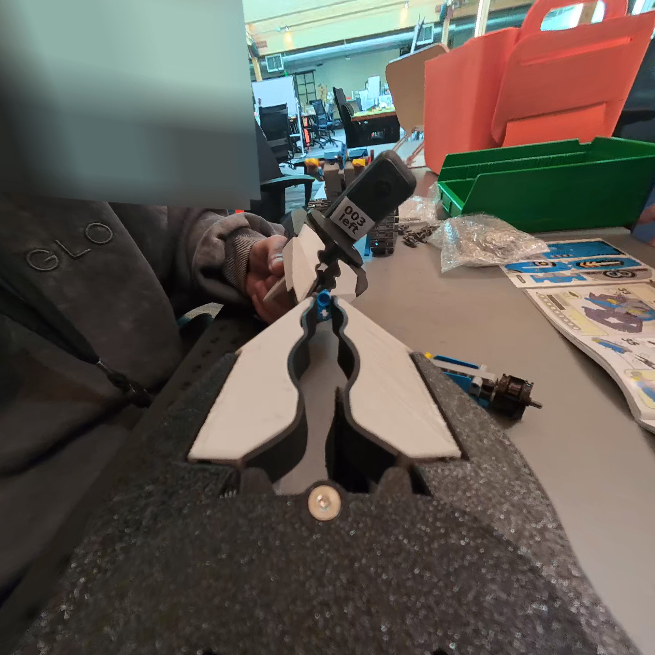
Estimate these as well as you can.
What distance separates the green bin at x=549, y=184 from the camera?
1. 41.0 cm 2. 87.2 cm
1.
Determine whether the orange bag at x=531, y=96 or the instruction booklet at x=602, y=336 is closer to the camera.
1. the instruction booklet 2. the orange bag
1.
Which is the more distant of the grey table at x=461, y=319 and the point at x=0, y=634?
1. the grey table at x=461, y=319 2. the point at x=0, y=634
1.
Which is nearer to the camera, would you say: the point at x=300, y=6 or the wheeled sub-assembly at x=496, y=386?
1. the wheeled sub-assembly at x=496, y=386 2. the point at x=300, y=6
1.
